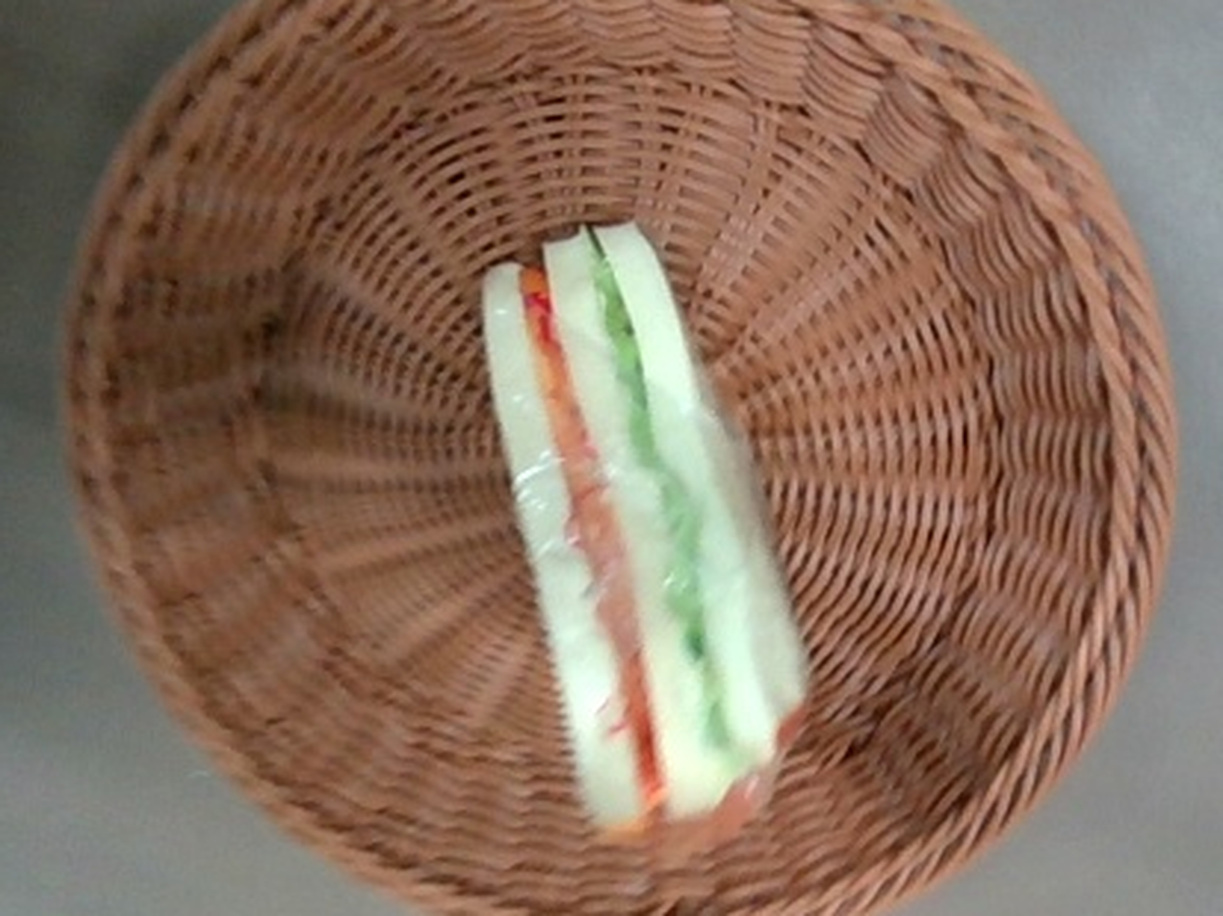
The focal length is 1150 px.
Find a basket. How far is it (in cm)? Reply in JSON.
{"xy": [320, 465], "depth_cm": 34.5}
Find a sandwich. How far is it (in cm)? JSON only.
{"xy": [639, 539], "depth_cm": 26.1}
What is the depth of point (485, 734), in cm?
37.6
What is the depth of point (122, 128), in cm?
33.0
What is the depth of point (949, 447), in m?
0.328
